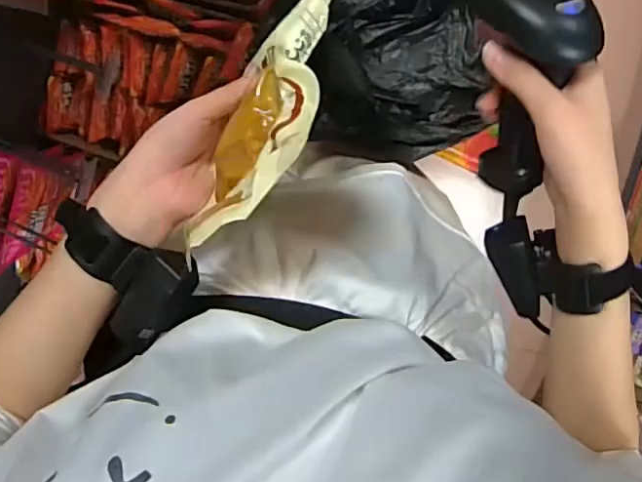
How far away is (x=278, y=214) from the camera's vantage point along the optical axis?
1.529 feet

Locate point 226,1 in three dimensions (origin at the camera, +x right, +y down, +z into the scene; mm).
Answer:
(-161, -401, 947)

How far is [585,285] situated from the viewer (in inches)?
13.50

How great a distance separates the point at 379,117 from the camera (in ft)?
2.04

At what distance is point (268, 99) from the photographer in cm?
32.2

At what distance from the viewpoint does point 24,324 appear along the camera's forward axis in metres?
0.37

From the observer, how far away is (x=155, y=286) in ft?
1.24

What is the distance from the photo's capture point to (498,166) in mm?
394

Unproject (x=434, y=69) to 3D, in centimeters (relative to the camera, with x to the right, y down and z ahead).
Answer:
(13.0, -19.1, 65.2)

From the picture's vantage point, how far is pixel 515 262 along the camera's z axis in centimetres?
38.2

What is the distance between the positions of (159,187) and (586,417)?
1.055 feet

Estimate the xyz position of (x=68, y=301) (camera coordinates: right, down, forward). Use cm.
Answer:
(-16.5, 4.5, 37.2)

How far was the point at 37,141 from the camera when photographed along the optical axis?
1036 millimetres
